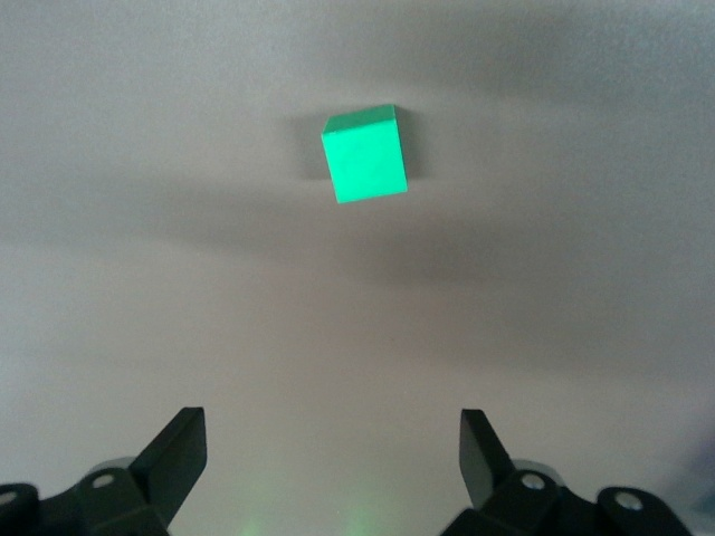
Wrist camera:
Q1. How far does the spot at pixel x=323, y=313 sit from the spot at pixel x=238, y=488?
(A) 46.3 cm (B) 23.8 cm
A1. (B) 23.8 cm

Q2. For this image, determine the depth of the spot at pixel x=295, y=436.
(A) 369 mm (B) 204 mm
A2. (A) 369 mm

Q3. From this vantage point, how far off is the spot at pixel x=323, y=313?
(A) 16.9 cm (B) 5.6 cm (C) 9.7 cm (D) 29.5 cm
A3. (D) 29.5 cm

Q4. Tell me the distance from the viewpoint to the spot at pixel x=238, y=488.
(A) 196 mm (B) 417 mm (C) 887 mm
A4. (B) 417 mm

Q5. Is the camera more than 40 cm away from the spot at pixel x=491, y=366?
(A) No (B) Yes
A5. (A) No

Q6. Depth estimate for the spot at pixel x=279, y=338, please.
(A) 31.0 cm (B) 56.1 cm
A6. (A) 31.0 cm

